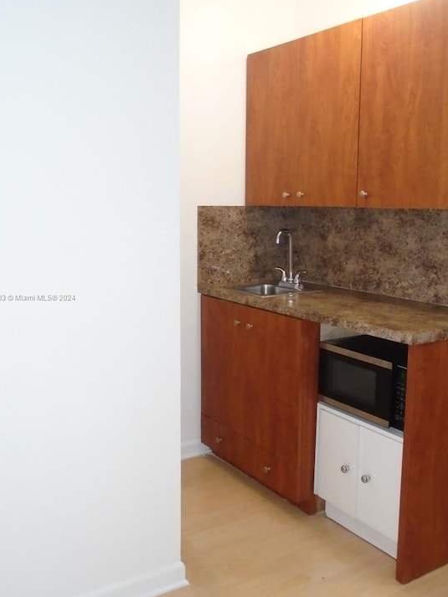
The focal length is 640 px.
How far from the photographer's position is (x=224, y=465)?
3294mm

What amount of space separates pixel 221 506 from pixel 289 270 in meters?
1.28

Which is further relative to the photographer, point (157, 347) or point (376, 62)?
point (376, 62)

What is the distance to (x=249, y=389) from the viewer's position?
301 centimetres

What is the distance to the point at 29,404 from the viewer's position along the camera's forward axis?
1950 mm

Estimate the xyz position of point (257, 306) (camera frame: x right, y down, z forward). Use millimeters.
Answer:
(151, 38, 2897)

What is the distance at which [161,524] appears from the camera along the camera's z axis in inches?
87.9

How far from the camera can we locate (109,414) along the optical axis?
6.85 ft

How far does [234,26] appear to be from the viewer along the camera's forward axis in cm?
325

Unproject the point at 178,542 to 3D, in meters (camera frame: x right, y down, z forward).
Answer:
(-0.16, 0.86, 2.28)

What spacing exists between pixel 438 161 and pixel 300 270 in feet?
4.35

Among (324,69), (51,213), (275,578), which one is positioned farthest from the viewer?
(324,69)

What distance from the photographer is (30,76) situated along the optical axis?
72.1 inches

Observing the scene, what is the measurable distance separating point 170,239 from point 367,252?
135 centimetres

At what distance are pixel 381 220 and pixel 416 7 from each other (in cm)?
97

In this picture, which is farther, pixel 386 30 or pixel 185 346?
pixel 185 346

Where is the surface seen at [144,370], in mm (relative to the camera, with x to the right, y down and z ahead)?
(-262, 238, 2128)

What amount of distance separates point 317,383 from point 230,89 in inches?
62.4

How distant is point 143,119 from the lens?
2.02 meters

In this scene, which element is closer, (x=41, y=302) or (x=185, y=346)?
(x=41, y=302)

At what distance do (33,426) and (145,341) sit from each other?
1.42ft

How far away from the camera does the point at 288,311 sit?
268 cm

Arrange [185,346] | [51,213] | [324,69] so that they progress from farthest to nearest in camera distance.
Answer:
[185,346]
[324,69]
[51,213]
